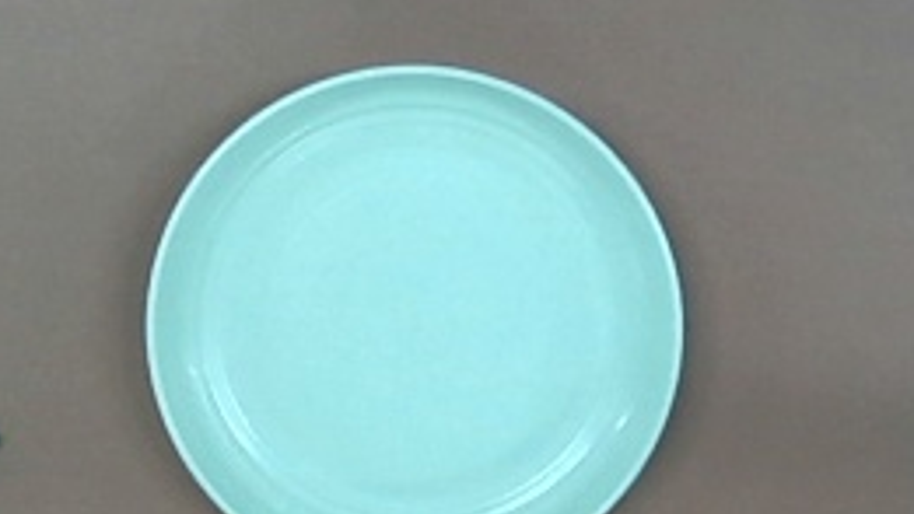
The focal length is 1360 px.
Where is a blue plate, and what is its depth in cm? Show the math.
Pixel: (414, 298)
Opposite edges: (148, 328), (681, 328)
Size in the image = 681 - 148 = 533 px
Physical size ~ 19.7 cm
Depth = focal length * physical size / size in the image = 1360 * 19.7 / 533 = 50.3 cm
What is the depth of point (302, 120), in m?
0.492
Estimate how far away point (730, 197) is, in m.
0.517
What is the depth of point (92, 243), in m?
0.519
